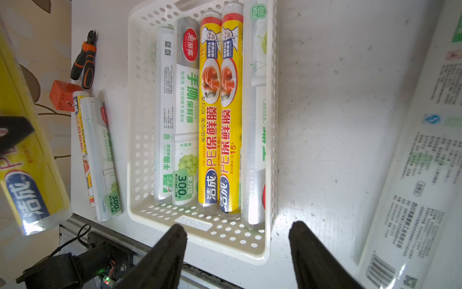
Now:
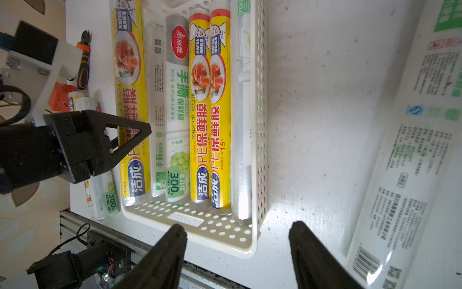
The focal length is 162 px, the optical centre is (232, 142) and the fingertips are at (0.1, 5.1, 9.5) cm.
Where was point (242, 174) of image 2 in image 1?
[253, 178]
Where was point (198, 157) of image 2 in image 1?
[208, 160]
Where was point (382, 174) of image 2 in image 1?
[398, 182]
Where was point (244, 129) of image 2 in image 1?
[256, 133]
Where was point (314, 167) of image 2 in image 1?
[325, 173]
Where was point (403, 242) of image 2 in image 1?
[420, 251]
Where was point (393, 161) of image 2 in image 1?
[410, 169]
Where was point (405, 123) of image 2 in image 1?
[422, 131]
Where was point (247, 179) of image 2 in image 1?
[258, 184]
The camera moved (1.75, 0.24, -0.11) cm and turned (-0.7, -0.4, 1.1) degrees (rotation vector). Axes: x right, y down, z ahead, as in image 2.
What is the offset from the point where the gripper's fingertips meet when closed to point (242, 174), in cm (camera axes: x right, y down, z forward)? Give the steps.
Same point in image 1: (253, 178)
Lens distortion: small
With the camera's turn undone = (253, 178) rotated by (0.7, 0.4, -1.1) degrees = (255, 176)
Shift in x = 255 − 242 = 13 px
Pixels from centre = 255 − 232 = 23 px
Depth = (focal length × move right − pixels from centre × move ahead) ÷ shift = (162 × 1.75 − 23 × (-0.11)) ÷ 13 = (283.5 − (-2.53)) ÷ 13 = 286.03 ÷ 13 = 22.0 cm
Right of the camera ≈ 1.4 cm
Down from the camera ≈ 4.0 cm
From the fingertips = (right, down, depth) − fingertips = (1.4, 4.0, 22.0) − (0.1, 5.1, 9.5) = (1.3, -1.1, 12.5) cm
Between the fingers? no
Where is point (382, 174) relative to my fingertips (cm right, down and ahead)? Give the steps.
Same point in image 1: (398, 182)
Lens distortion: small
With the camera's turn undone = (398, 182) rotated by (0.7, 0.4, -1.1) degrees = (401, 177)
Shift in x = 401 − 382 = 19 px
Pixels from centre = 401 − 232 = 169 px
Depth = (focal length × move right − pixels from centre × move ahead) ÷ shift = (162 × 1.75 − 169 × (-0.11)) ÷ 19 = (283.5 − (-18.59)) ÷ 19 = 302.09 ÷ 19 = 15.9 cm
Right of the camera ≈ 14.9 cm
Down from the camera ≈ 2.9 cm
From the fingertips = (right, down, depth) − fingertips = (14.9, 2.9, 15.9) − (0.1, 5.1, 9.5) = (14.8, -2.2, 6.4) cm
Between the fingers? no
